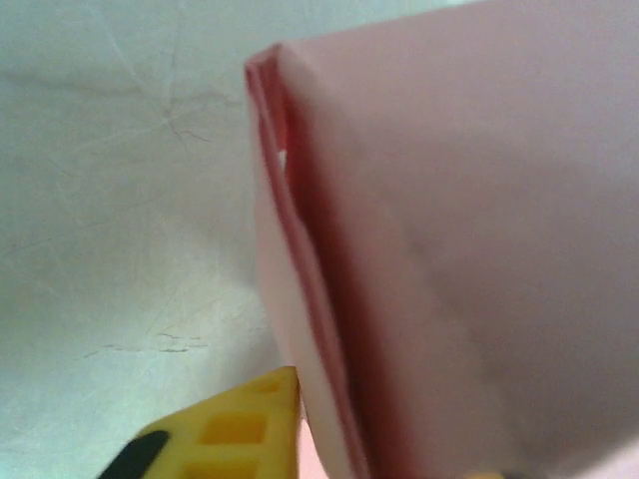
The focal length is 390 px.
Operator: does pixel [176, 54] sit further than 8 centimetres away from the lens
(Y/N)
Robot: Y
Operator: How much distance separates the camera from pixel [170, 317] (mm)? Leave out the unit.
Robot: 119
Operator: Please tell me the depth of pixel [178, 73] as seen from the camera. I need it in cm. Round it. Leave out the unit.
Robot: 11
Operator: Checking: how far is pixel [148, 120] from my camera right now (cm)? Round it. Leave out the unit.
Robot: 10
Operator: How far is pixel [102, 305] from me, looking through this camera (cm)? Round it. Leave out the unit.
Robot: 10
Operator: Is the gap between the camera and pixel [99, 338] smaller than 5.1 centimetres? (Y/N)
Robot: N
